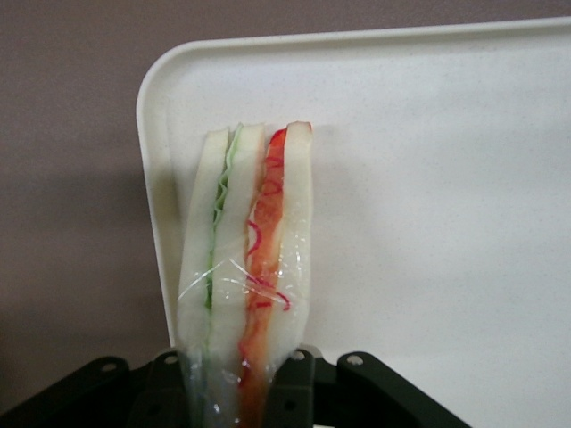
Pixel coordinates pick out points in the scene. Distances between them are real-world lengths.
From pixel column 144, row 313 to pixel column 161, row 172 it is 87 mm.
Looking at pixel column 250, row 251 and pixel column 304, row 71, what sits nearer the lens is pixel column 250, row 251.
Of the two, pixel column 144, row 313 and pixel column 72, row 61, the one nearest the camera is pixel column 72, row 61.
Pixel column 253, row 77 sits 172 mm from the camera.
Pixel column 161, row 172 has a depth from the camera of 182 mm.
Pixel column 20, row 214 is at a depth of 194 mm.
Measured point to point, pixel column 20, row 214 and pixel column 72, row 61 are 90 mm apart.
